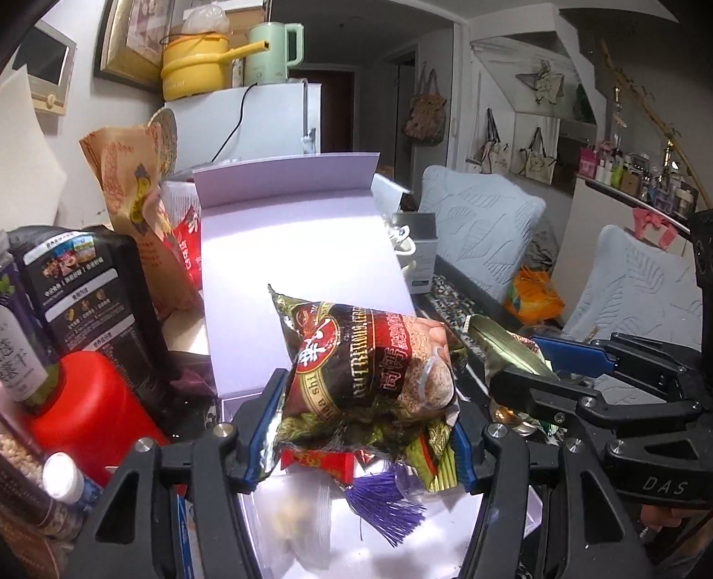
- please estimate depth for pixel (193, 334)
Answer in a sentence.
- The depth of pixel (193, 334) is 285 mm.
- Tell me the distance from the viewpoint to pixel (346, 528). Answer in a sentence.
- From the viewpoint of this photo, pixel (346, 528) is 178 mm away.
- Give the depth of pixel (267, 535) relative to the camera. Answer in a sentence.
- In this image, the depth of pixel (267, 535) is roughly 158 mm.
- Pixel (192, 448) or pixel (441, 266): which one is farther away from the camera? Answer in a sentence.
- Between pixel (441, 266) and pixel (192, 448), the one that lies farther from the camera is pixel (441, 266).
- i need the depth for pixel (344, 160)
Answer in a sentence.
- Relative to the camera, pixel (344, 160) sits at a depth of 320 mm.
